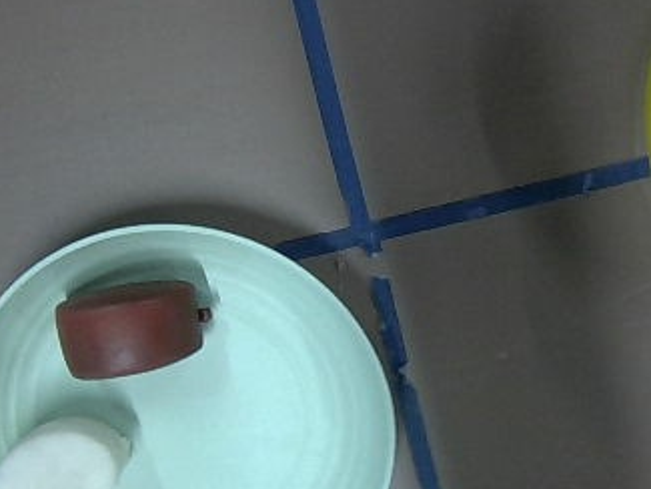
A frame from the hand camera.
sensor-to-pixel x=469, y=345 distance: 0.444 m
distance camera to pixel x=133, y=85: 0.427 m
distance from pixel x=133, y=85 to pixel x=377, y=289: 0.145 m
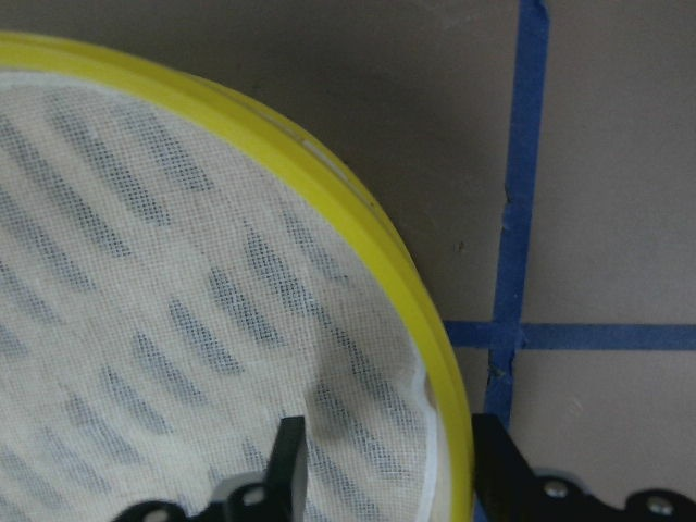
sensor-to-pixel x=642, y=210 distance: 0.169 m
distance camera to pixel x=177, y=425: 0.161 m
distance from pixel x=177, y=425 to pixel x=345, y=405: 0.054 m
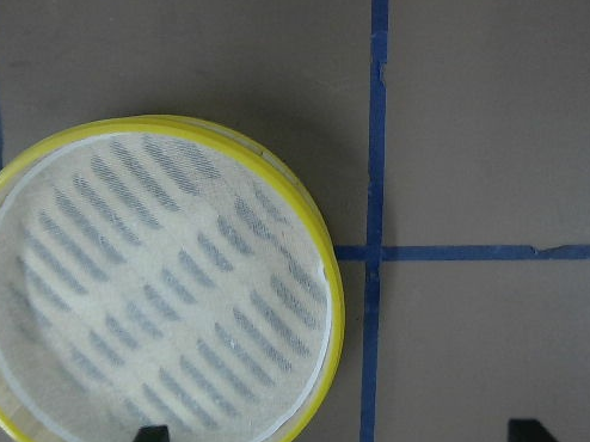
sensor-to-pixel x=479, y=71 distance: 0.340 m
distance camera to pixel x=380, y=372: 0.380 m
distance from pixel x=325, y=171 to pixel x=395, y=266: 0.079 m
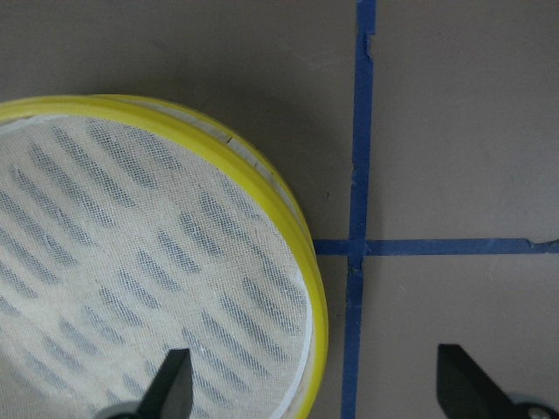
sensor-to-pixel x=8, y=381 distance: 0.234 m
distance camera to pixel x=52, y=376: 0.236 m
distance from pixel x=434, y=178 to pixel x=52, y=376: 0.248 m
